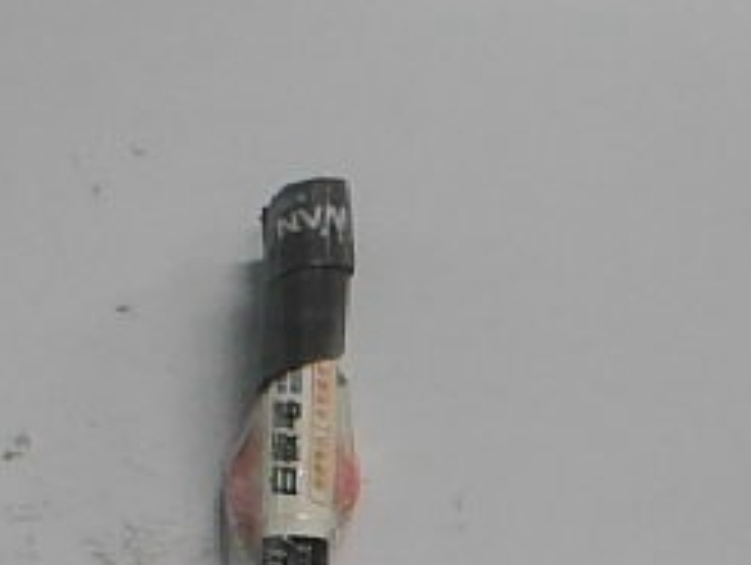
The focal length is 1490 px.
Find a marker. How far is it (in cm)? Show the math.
Pixel: (309, 215)
Edges: (259, 458), (335, 460)
Apparent span = √((335 - 259)² + (460 - 458)²) = 76 px
Real span ≈ 1.6 cm
Depth = focal length · real span / apparent span = 1490 · 1.6 / 76 = 31.4 cm
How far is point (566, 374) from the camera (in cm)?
34.8
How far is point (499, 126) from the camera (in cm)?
35.9
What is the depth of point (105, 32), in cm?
36.3
